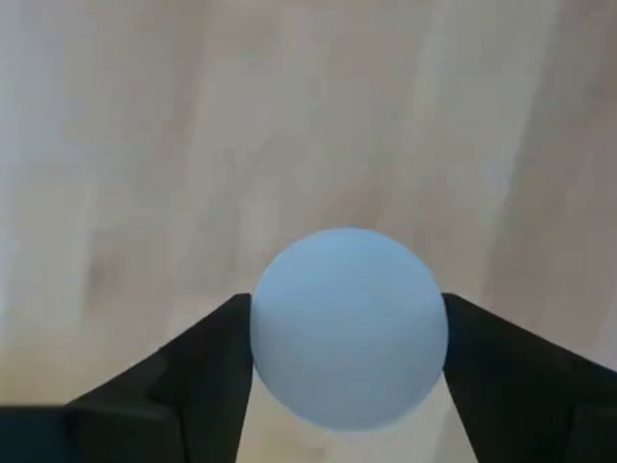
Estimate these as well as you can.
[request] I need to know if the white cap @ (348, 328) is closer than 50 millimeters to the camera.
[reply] nope
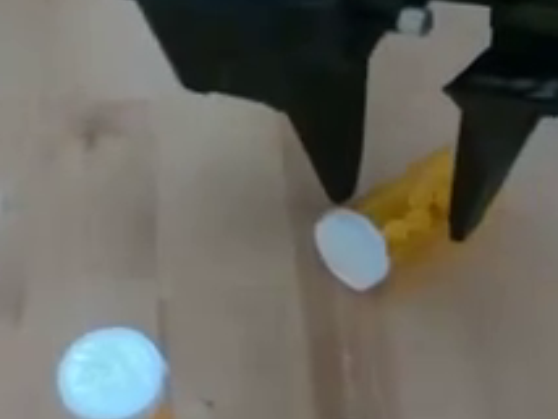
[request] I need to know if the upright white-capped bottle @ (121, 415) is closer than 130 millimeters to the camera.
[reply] nope
